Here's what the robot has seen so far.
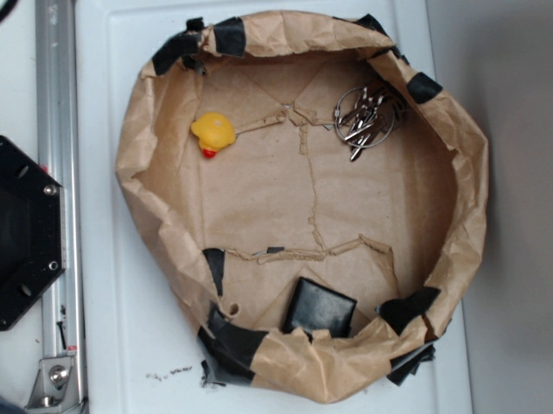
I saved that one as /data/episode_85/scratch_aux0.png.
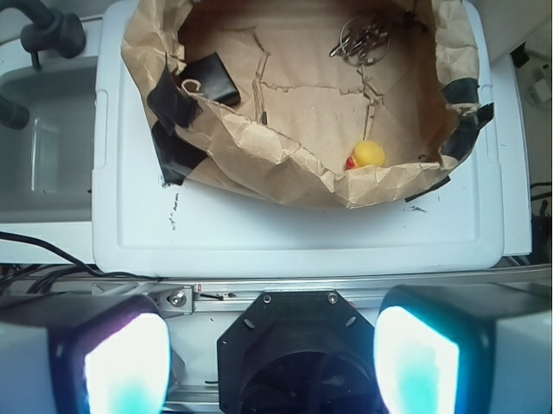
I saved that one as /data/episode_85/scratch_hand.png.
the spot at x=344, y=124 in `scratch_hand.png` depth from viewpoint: 11 in
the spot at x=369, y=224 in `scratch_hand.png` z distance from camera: 11 in
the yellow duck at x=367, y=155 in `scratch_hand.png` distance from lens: 11 in
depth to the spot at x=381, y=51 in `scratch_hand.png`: 11 in
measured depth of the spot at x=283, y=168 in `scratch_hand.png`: 7 in
